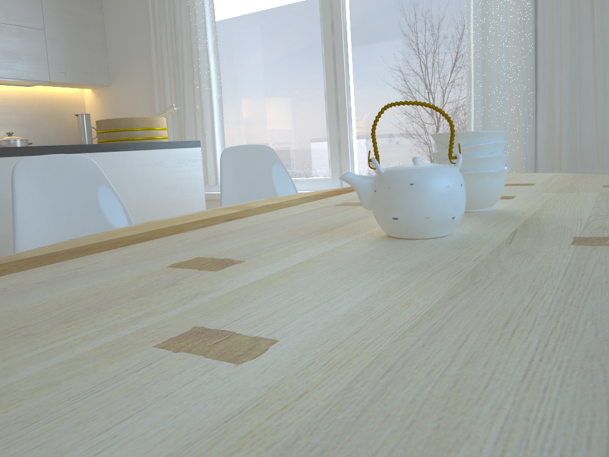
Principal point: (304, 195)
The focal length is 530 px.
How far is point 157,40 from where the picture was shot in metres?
4.42

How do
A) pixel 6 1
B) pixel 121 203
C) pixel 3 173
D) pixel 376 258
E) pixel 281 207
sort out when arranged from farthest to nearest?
pixel 6 1 > pixel 3 173 > pixel 121 203 > pixel 281 207 > pixel 376 258

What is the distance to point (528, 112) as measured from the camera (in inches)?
116

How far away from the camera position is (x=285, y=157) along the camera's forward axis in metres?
4.07

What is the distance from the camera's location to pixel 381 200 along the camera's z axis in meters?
0.80

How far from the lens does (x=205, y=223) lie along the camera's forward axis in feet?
3.71

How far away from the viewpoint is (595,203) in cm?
105

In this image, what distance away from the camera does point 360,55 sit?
3.65 m

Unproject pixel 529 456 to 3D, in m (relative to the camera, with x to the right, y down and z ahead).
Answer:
(0.11, 0.12, 0.25)

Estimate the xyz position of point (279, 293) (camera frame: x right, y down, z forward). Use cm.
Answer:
(-3, 10, 55)

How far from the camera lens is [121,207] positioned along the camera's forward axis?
1.63m

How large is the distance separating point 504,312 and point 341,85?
3.39m

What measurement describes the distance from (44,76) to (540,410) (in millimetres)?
4770

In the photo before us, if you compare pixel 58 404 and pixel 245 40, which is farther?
pixel 245 40

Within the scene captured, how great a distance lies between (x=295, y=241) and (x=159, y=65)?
3972 millimetres

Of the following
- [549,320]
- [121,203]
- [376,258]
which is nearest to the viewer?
[549,320]

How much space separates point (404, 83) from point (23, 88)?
3.30 meters

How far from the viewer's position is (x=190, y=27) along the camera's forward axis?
418 centimetres

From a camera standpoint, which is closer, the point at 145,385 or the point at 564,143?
the point at 145,385

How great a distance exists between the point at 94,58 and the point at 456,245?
4708 millimetres

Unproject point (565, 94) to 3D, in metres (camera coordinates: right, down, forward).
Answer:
(1.41, -0.54, 2.84)

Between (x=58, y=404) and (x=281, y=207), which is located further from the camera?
(x=281, y=207)

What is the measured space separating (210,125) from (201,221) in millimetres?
3169
